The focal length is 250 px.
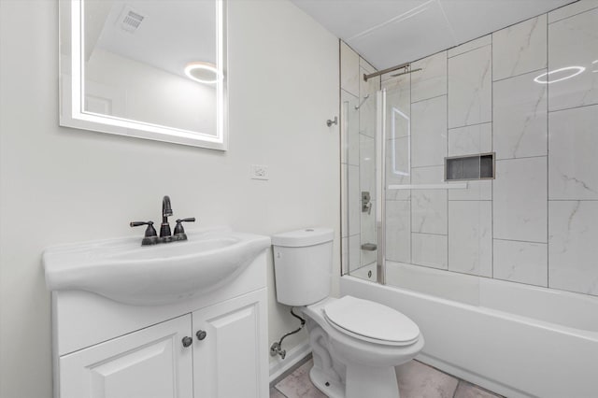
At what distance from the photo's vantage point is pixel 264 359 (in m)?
1.09

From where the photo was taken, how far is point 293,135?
168 centimetres

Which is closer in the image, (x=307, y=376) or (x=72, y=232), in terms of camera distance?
(x=72, y=232)

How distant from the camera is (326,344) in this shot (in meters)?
1.48

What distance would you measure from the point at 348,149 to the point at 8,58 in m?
1.86

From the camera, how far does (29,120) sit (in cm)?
81

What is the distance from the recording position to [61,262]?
69cm

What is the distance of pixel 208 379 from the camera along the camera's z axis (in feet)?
2.97

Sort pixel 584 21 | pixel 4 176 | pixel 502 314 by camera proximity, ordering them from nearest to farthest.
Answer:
pixel 4 176 < pixel 502 314 < pixel 584 21

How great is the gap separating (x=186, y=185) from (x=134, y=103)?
1.25 feet

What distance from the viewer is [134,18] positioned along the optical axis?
1.05 meters

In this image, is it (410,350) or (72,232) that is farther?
(410,350)

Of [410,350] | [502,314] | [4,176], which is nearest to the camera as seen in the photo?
[4,176]

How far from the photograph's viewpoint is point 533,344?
49.3 inches

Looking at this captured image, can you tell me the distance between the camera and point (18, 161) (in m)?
0.79

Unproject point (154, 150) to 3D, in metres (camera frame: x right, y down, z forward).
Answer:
(-0.61, -0.20, 1.07)

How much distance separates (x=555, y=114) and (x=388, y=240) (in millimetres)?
1437

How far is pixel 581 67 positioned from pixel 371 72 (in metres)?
1.46

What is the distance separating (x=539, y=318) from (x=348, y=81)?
2215mm

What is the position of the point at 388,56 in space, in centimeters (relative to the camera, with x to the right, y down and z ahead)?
(82, -131, 234)

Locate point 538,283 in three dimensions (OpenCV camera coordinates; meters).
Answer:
(1.70, 0.60, 1.81)

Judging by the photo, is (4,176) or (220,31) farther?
(220,31)

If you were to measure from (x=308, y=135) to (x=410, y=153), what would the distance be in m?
0.73
